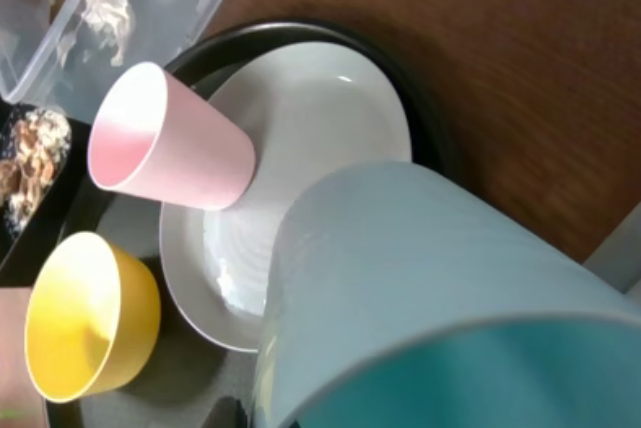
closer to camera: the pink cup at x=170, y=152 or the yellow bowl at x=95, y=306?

the pink cup

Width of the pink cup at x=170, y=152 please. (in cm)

approximately 6.8 cm

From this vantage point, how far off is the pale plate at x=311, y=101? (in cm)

approximately 32.9 cm

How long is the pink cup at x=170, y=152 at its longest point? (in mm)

approximately 102 mm

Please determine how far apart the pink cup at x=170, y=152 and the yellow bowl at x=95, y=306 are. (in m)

approximately 0.191 m

